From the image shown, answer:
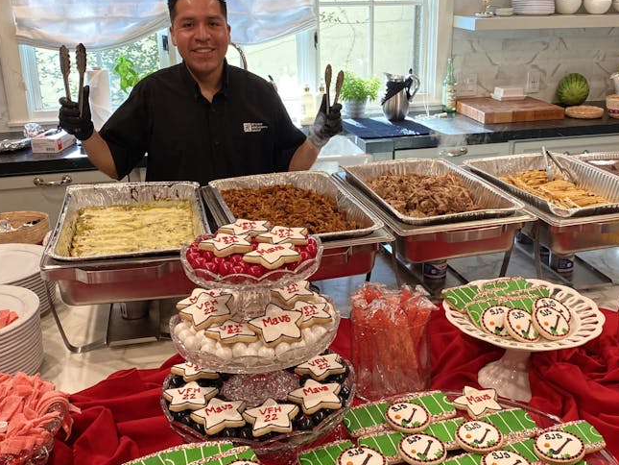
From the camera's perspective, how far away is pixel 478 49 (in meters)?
4.47

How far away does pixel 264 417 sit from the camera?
1190 mm

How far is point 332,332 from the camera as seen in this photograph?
4.06ft

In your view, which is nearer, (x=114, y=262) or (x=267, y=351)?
(x=267, y=351)

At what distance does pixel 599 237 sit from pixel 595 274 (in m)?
0.21

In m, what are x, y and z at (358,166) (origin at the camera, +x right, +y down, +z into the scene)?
(0.18, -0.24, 2.42)

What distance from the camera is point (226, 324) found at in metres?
1.21

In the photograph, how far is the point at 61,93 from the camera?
13.9ft

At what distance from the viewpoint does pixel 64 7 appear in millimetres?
3861

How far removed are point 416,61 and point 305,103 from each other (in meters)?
0.90

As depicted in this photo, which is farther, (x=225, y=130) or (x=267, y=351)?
(x=225, y=130)

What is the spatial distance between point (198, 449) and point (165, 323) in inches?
28.3

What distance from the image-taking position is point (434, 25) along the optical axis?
4.41m

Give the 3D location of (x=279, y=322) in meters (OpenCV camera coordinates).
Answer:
(-0.05, 0.16, 1.21)

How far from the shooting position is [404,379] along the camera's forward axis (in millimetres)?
1475

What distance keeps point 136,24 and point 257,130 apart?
1613 millimetres

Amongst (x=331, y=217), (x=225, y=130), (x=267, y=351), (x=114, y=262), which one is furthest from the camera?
(x=225, y=130)

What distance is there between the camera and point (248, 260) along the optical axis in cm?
117

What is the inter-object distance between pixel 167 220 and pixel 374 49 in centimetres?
285

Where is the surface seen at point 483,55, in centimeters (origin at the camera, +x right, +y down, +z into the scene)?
(117, -119, 449)

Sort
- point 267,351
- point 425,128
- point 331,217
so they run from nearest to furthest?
point 267,351 < point 331,217 < point 425,128

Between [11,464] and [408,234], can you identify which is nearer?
[11,464]

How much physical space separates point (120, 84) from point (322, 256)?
2719 mm
